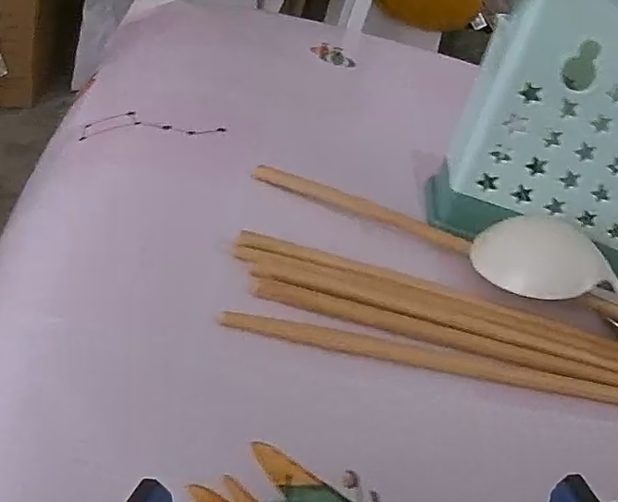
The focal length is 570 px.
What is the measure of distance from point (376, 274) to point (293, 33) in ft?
1.084

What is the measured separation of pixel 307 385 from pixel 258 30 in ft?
1.241

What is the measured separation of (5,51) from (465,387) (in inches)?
52.04

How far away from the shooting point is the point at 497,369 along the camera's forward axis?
200mm

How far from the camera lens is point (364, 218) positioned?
10.36 inches

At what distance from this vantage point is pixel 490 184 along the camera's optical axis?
10.22 inches

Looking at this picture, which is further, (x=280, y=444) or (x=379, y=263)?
(x=379, y=263)

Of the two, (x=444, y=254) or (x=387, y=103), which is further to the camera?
(x=387, y=103)

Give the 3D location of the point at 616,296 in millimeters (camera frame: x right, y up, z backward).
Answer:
(141, -17, -236)

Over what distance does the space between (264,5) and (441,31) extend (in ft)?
1.916

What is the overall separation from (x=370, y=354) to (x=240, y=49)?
30.5 cm

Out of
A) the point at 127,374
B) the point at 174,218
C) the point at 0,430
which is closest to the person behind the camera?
the point at 0,430

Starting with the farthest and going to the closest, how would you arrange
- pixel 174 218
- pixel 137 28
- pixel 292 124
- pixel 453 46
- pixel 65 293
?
1. pixel 453 46
2. pixel 137 28
3. pixel 292 124
4. pixel 174 218
5. pixel 65 293

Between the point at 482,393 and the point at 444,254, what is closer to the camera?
the point at 482,393

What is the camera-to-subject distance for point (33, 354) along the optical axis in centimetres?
16.5

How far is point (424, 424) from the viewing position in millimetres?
176

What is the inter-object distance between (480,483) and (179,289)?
122 millimetres

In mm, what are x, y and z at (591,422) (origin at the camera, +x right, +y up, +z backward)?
(108, -64, -192)

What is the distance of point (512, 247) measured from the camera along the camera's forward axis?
0.231 meters

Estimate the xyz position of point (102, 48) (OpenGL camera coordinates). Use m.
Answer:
(-0.511, 0.512, -1.289)

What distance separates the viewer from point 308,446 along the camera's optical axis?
16.0 centimetres

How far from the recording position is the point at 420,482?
0.158m

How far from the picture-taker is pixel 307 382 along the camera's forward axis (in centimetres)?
17.9
